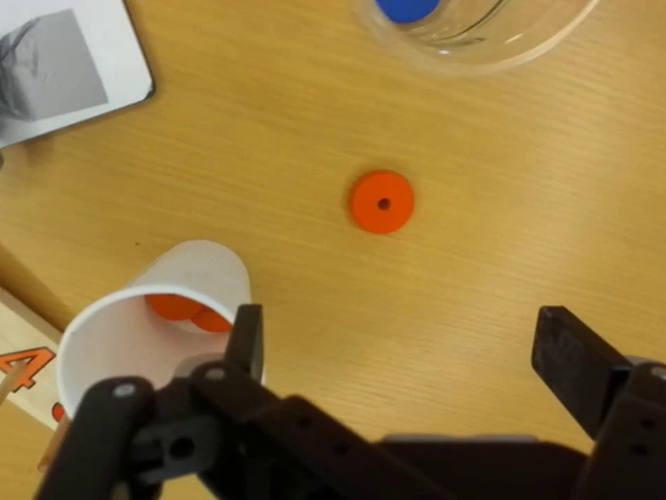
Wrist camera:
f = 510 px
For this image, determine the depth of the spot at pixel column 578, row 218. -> roughly 0.318 m
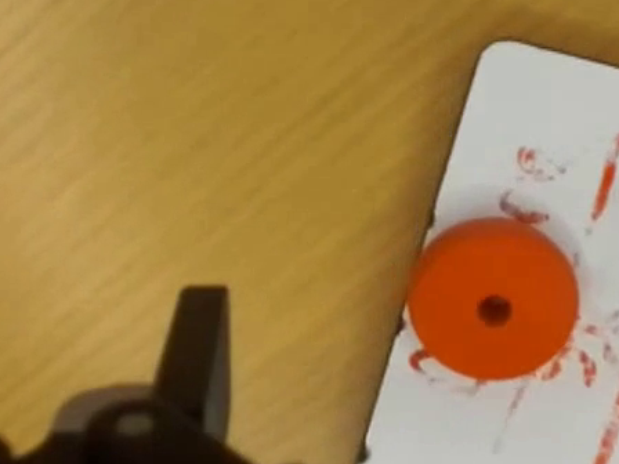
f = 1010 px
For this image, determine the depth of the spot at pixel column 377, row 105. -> roughly 0.228 m
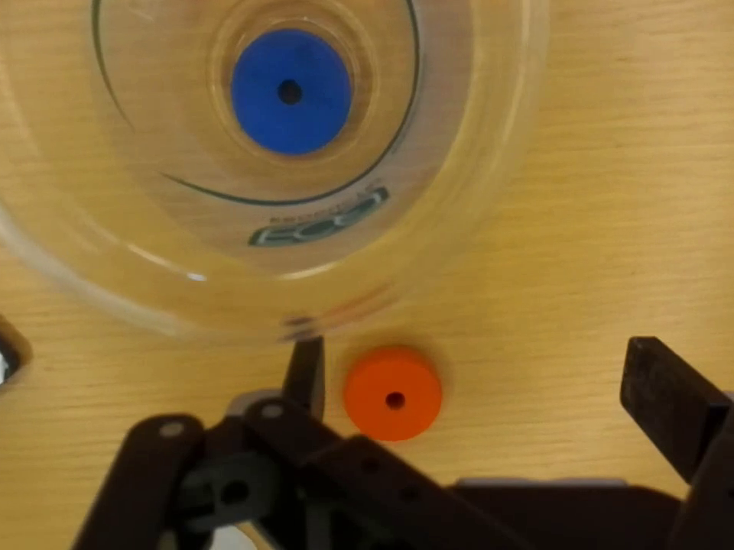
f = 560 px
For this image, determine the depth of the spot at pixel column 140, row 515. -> roughly 0.086 m
